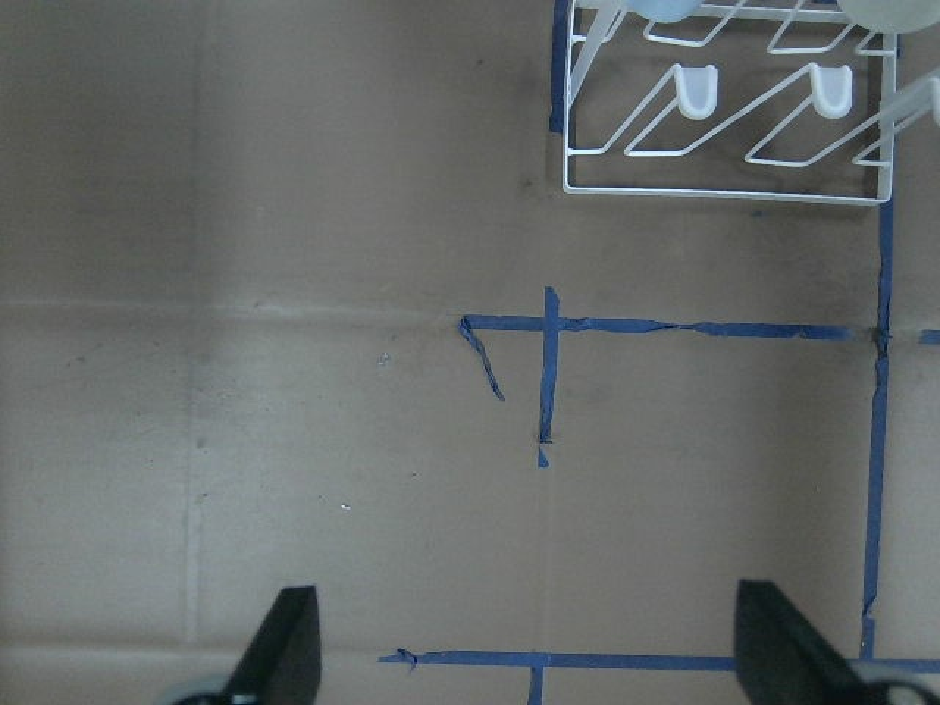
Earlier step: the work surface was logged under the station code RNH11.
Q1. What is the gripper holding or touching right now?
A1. The gripper isn't holding anything; its fingers are open and there is nothing between them.

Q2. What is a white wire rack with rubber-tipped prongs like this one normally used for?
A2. It is normally used for holding dishes or cups while they drain and dry.

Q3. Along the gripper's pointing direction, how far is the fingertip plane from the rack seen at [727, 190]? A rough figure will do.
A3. about 13 in

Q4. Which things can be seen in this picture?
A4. There is a white wire rack with rounded pale items at its top, strips of blue tape on a brown cardboard-like surface, and two dark gripper fingers.

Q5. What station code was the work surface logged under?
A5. The work surface was logged under station code RNH11.

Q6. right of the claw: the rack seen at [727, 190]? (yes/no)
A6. yes

